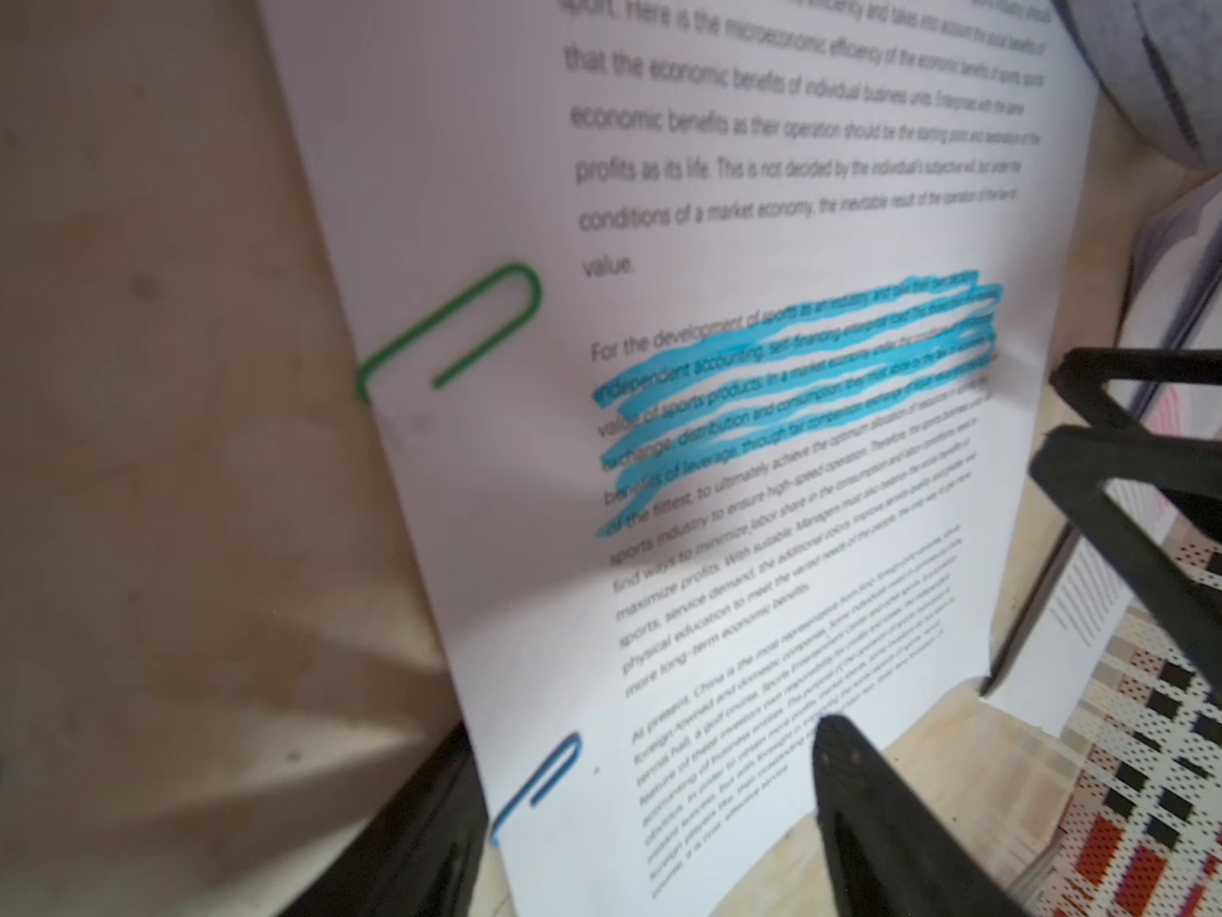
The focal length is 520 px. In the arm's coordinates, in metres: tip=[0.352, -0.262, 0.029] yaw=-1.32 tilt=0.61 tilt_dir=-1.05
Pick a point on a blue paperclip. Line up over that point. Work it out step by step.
Blue paperclip: at (572, 740)
Where the gripper would land: (600, 682)
Error right in the picture ≈ -0.007 m
Error up in the picture ≈ -0.011 m
Picture right, in the arm's axes = (cos(yaw), sin(yaw)) = (cos(-1.32), sin(-1.32)) = (0.248, -0.969)
Picture up, in the arm's axes = (-sin(yaw), cos(yaw)) = (0.969, 0.248)
Move = error right × picture right + error up × picture up = -0.007 × (0.248, -0.969) + (-0.011) × (0.969, 0.248) = (-0.012, 0.004) m
New position = tip + move = (0.352, -0.262) + (-0.012, 0.004) = (0.340, -0.258) m
Distance to move = √((-0.012)² + 0.004²) = 0.013 m
Lined up to begin with (within 0.02 m)? 0.013 < 0.02, so yes
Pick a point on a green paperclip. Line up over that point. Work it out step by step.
Green paperclip: at (475, 291)
Where the gripper would land: (600, 682)
Error right in the picture ≈ -0.020 m
Error up in the picture ≈ 0.075 m
Picture right, in the arm's axes = (cos(yaw), sin(yaw)) = (cos(-1.32), sin(-1.32)) = (0.248, -0.969)
Picture up, in the arm's axes = (-sin(yaw), cos(yaw)) = (0.969, 0.248)
Move = error right × picture right + error up × picture up = -0.020 × (0.248, -0.969) + 0.075 × (0.969, 0.248) = (0.068, 0.038) m
New position = tip + move = (0.352, -0.262) + (0.068, 0.038) = (0.420, -0.224) m
Distance to move = √(0.068² + 0.038²) = 0.078 m
Lined up to begin with (within 0.02 m)? 0.078 ≥ 0.02, so no
